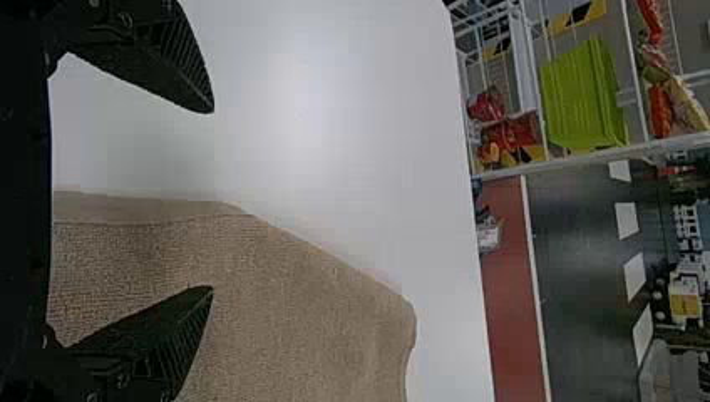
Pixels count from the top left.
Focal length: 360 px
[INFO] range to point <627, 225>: 5823 mm
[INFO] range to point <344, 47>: 342 mm
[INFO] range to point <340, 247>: 309 mm
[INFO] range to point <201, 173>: 232 mm
